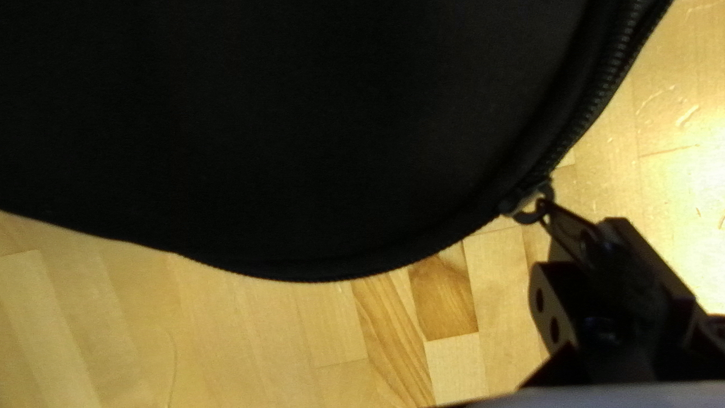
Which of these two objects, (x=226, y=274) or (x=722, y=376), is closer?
(x=722, y=376)

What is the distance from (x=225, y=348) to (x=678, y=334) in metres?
0.230

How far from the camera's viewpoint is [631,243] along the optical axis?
138 millimetres

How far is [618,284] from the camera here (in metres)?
0.121

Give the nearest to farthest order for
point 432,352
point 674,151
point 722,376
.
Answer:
point 722,376 < point 674,151 < point 432,352

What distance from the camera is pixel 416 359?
0.298 m

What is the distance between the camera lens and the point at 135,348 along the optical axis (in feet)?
0.974

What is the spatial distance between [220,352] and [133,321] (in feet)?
0.154

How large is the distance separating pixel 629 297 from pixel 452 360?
19.0 centimetres

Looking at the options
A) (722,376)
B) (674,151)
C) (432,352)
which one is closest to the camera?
(722,376)

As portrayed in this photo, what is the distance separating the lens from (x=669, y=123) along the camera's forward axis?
0.266 metres

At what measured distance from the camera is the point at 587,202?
27.6 centimetres

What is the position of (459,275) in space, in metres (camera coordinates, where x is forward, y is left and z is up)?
(0.285, -0.048, -0.035)

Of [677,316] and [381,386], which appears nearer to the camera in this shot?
[677,316]

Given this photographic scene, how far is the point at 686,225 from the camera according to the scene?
0.914 ft

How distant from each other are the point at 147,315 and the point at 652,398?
0.864 feet

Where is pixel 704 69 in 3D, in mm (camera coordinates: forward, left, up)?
(260, -150, 59)

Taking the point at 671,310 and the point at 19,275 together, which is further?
the point at 19,275

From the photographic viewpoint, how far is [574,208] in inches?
10.88

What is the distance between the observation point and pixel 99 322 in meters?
0.293

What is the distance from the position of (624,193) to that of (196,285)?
8.32 inches

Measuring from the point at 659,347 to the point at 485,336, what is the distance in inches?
7.03

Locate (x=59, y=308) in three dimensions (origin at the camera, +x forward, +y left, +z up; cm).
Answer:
(29.1, 15.5, -5.4)
